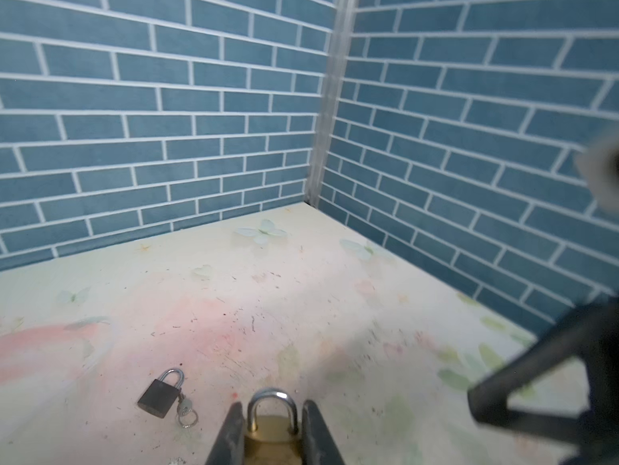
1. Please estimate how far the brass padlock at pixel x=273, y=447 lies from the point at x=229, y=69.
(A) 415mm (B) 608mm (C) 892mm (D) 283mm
(B)
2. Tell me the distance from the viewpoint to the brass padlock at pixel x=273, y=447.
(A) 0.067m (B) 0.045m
(A)
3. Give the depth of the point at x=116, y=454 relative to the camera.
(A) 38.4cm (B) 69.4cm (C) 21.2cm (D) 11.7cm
(C)
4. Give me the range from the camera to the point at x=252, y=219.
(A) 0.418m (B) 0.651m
(B)
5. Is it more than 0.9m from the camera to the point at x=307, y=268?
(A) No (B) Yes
(A)
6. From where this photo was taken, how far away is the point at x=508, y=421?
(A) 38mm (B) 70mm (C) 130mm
(C)
